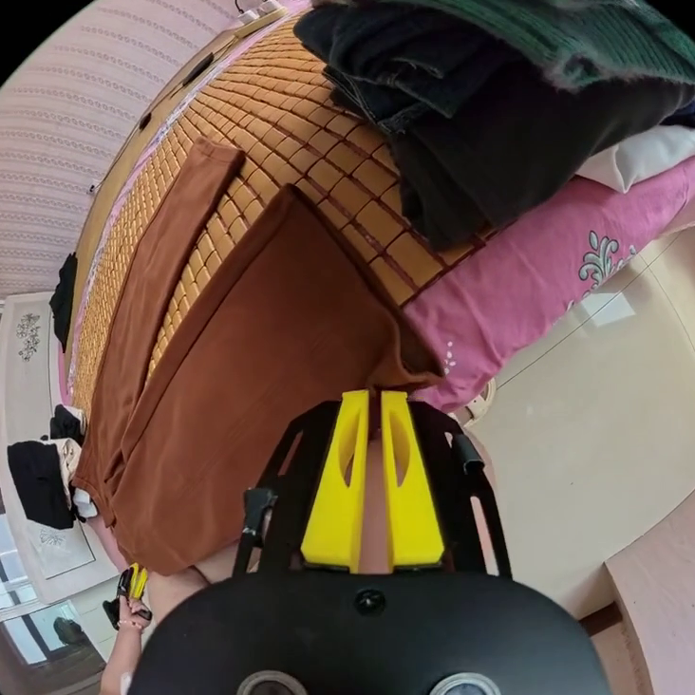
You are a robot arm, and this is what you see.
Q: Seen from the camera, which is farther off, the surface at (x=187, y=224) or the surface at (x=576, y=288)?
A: Between the surface at (x=576, y=288) and the surface at (x=187, y=224), the one that lies farther from the camera is the surface at (x=187, y=224).
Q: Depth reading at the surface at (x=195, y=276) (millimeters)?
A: The range from the camera to the surface at (x=195, y=276) is 233 mm.
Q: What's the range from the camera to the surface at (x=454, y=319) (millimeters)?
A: The surface at (x=454, y=319) is at a depth of 130 mm.
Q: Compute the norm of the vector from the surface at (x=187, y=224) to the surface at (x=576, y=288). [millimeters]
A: The estimated distance from the surface at (x=576, y=288) to the surface at (x=187, y=224) is 340 mm.
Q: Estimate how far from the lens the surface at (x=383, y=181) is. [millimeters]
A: The camera is separated from the surface at (x=383, y=181) by 148 mm.
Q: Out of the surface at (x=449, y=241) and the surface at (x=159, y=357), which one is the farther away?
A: Of the surface at (x=449, y=241) and the surface at (x=159, y=357), the one sitting further away is the surface at (x=159, y=357).
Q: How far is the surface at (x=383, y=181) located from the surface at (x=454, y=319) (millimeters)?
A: The estimated distance from the surface at (x=454, y=319) to the surface at (x=383, y=181) is 96 mm.
